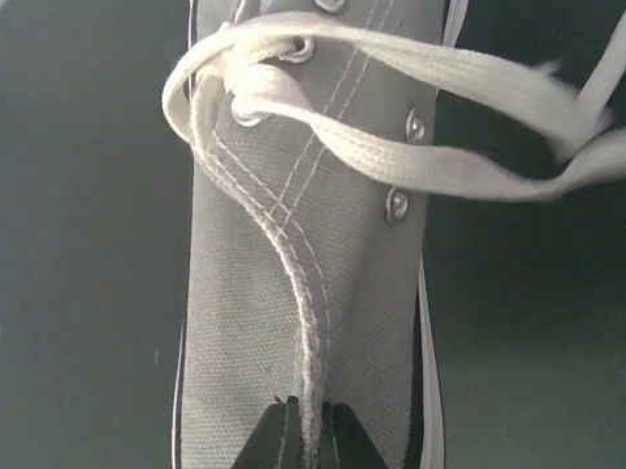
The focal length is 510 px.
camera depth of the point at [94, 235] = 0.377 meters
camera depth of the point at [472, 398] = 0.186 meters
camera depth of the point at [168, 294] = 0.309 meters
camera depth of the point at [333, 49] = 0.095 meters
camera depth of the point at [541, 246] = 0.179 meters
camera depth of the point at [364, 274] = 0.096 meters
